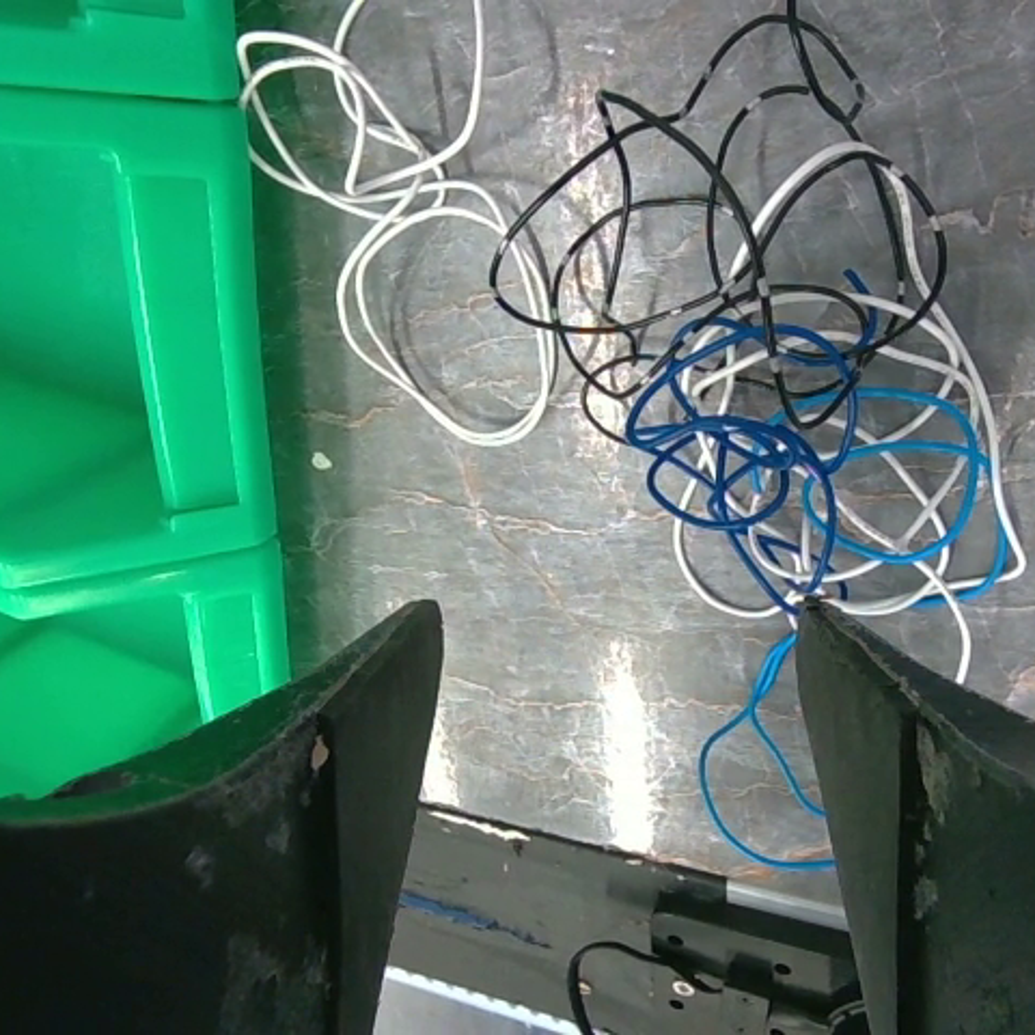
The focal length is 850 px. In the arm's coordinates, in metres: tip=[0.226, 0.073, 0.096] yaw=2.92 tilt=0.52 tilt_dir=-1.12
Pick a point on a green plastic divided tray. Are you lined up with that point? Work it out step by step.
Green plastic divided tray: at (145, 48)
Where the gripper would land: (719, 456)
Error right in the image ≈ -0.117 m
Error up in the image ≈ 0.093 m
Image right, in the arm's axes = (cos(yaw), sin(yaw)) = (cos(2.92), sin(2.92)) = (-0.976, 0.220)
Image up, in the arm's axes = (-sin(yaw), cos(yaw)) = (-0.220, -0.976)
Move = error right × image right + error up × image up = -0.117 × (-0.976, 0.220) + 0.093 × (-0.220, -0.976) = (0.094, -0.117) m
New position = tip + move = (0.226, 0.073) + (0.094, -0.117) = (0.320, -0.044) m
Length of the move = √(0.094² + (-0.117)²) = 0.150 m
Lined up (within 0.02 m)? 0.150 ≥ 0.02, so no
